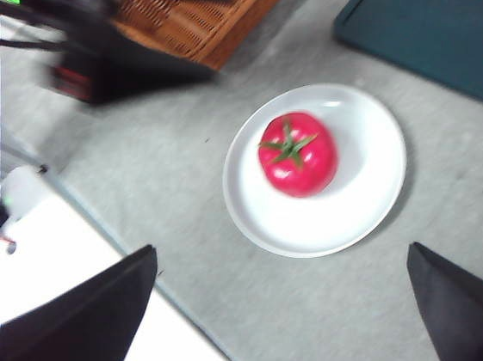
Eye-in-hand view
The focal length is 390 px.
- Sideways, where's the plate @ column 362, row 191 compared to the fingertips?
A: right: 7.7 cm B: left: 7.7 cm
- A
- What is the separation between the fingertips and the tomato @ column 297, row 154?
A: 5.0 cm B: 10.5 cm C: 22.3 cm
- C
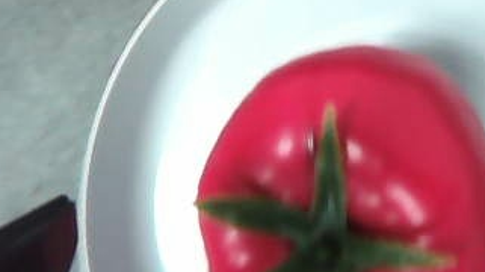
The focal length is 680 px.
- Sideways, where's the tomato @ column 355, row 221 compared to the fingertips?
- Right: 0.5 cm
